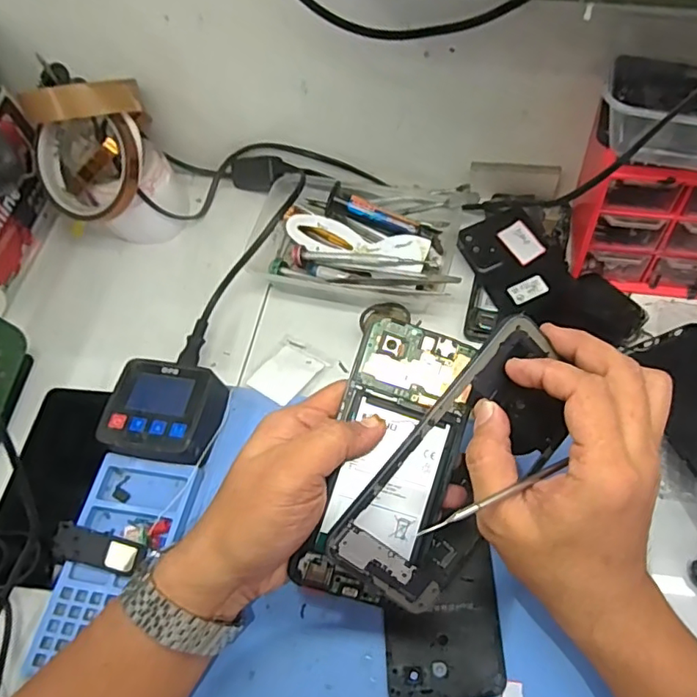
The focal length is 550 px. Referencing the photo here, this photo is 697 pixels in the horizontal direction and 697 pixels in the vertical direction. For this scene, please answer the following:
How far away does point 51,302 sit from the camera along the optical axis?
528 millimetres

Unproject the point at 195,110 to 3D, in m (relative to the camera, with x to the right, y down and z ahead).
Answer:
(-0.121, -0.194, 0.538)

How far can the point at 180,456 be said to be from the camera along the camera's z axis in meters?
0.40

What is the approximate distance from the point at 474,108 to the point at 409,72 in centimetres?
5.7

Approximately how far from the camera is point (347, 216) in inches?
19.63

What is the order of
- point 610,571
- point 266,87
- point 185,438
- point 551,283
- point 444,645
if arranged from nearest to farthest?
point 610,571
point 444,645
point 185,438
point 551,283
point 266,87

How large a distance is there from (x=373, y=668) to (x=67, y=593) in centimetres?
21.0

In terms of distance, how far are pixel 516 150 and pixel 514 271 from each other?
4.00 inches

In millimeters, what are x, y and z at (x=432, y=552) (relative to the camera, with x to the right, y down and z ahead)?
(58, 140, 353)

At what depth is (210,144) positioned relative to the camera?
0.56 m

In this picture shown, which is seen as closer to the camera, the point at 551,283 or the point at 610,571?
the point at 610,571

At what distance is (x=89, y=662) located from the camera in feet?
0.95

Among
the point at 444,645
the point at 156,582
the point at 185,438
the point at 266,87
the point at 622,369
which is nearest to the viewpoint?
the point at 622,369

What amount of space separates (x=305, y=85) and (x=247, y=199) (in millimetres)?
118

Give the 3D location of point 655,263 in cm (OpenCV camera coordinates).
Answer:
(25.2, -6.8, 42.7)

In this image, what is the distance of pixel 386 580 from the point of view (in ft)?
0.93

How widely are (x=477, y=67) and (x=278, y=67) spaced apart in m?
0.15

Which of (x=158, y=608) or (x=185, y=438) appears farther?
(x=185, y=438)

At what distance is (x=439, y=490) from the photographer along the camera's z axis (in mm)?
312

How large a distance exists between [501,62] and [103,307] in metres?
0.38

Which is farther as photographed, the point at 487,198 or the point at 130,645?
the point at 487,198

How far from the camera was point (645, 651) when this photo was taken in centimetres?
23.0

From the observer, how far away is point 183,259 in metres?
0.55
